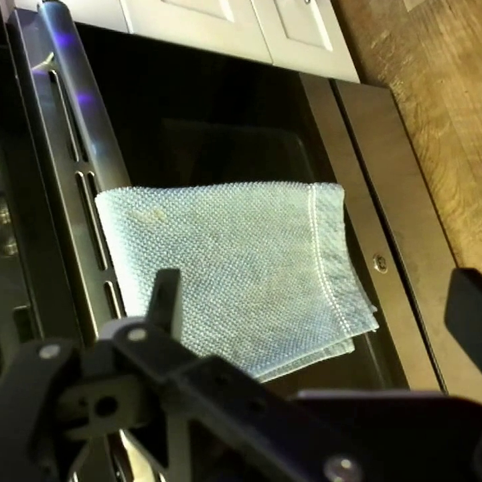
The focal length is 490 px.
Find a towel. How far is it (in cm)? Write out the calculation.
Location: (278, 308)
Edges: (216, 185), (266, 379)
Span in the image = √((266 − 216)² + (379 − 185)²) = 200 px
Physical span ≈ 21.0 cm
Distance = focal length × physical span / span in the image = 490 × 21.0 / 200 = 51.5 cm
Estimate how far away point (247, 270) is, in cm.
52.4
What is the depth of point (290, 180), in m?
0.772
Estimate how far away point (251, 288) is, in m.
0.524
